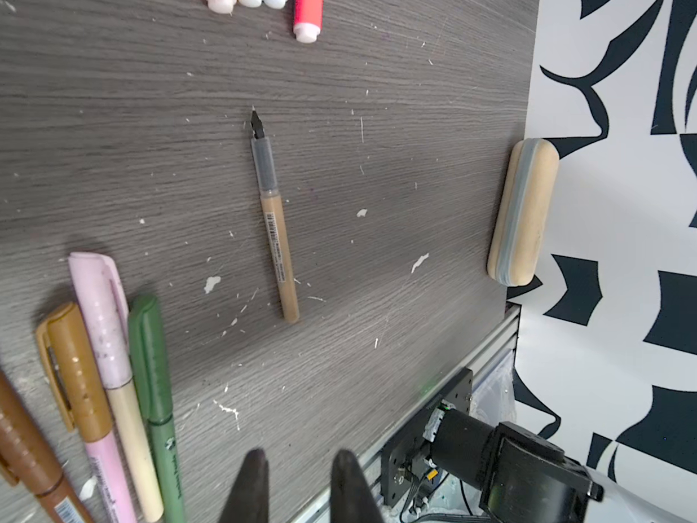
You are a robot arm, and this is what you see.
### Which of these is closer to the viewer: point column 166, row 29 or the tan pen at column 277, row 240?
point column 166, row 29

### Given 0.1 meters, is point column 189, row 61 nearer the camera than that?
no

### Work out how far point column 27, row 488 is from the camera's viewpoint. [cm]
about 13.7 centimeters

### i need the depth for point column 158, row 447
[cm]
about 17.8 centimeters

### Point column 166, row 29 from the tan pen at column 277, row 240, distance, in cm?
about 11.2 centimeters

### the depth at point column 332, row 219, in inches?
about 10.6 inches

